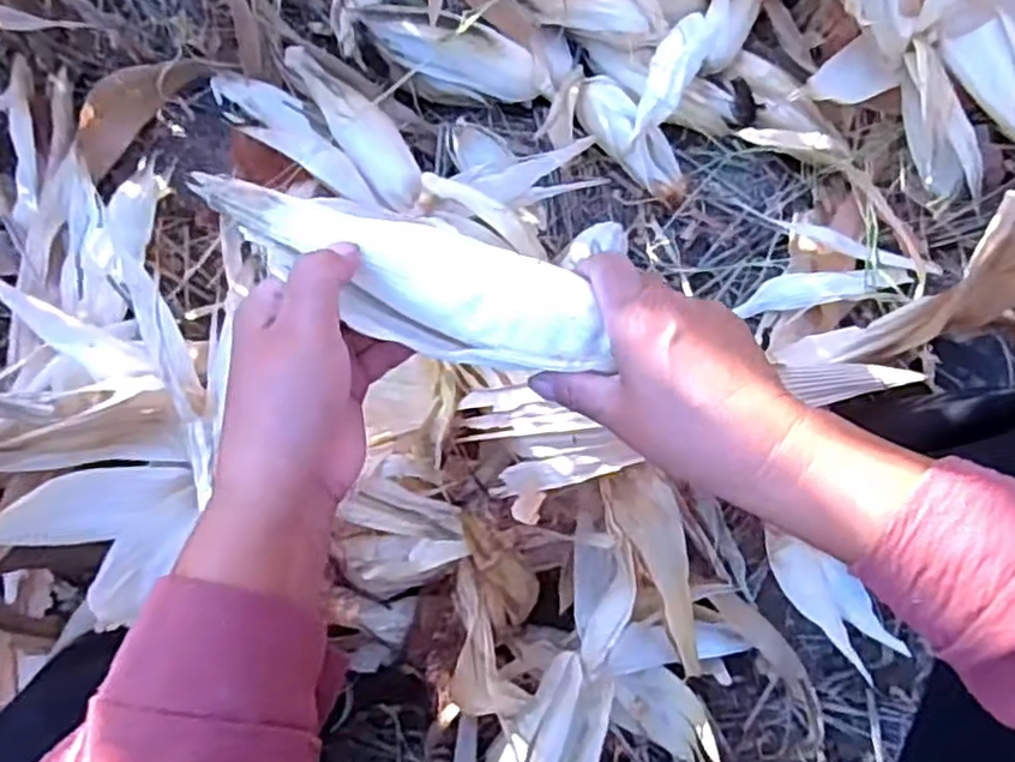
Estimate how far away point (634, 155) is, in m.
0.77
